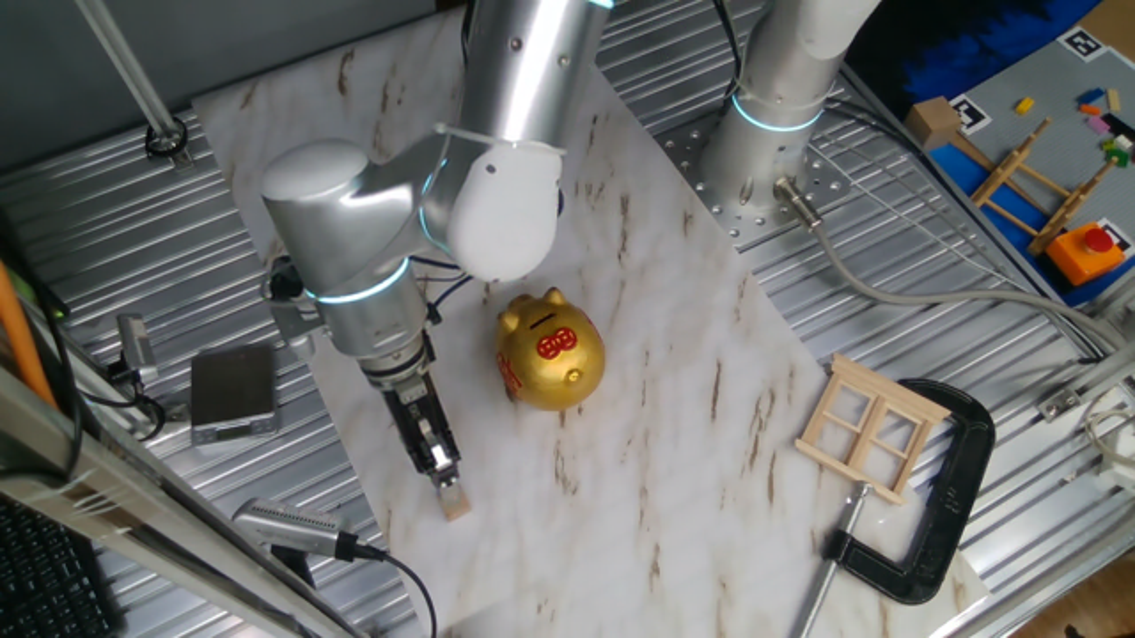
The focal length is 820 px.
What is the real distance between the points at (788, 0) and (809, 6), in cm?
3.5
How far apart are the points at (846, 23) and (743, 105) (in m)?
0.18
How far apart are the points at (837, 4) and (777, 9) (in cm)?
7.9
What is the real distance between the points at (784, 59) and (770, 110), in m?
0.09
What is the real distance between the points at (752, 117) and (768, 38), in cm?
12.3
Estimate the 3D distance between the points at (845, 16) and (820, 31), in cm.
2.9
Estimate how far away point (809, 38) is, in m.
0.93
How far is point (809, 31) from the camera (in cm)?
92.1
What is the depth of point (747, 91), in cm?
105.7
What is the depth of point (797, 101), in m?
1.03
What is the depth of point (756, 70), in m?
1.02
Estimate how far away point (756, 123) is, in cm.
108.2
